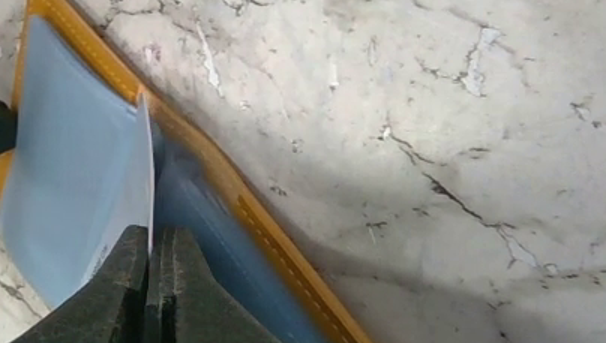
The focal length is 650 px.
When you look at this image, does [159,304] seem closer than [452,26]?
Yes

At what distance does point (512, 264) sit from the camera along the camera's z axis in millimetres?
123

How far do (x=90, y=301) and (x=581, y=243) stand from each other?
7.9 centimetres

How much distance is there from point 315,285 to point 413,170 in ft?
0.11

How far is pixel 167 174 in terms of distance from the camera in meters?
0.16

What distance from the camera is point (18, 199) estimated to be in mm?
211

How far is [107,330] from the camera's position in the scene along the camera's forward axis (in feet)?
0.27

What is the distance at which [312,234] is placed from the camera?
14.8cm

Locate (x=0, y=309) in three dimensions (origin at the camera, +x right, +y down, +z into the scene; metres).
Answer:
(-0.125, 0.058, 0.255)

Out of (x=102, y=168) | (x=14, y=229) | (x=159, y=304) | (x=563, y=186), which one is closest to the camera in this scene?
(x=159, y=304)

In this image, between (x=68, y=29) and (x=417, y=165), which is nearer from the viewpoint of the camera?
(x=417, y=165)

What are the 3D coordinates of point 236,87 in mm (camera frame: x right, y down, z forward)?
(-16, -20, 154)

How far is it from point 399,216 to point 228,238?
0.04 metres

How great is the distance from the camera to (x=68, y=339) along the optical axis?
0.08 meters

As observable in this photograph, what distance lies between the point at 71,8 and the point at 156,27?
0.04 m

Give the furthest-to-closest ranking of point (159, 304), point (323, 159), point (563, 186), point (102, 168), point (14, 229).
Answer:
point (14, 229) > point (102, 168) > point (323, 159) > point (563, 186) > point (159, 304)

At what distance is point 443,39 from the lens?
0.12m

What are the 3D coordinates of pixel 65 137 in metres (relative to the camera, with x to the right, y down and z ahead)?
(-0.073, -0.011, 0.190)

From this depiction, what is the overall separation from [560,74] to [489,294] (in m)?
0.04

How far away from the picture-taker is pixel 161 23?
6.53 inches

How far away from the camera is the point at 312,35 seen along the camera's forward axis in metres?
0.14

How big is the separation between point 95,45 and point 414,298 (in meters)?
0.11

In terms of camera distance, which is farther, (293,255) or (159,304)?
(293,255)
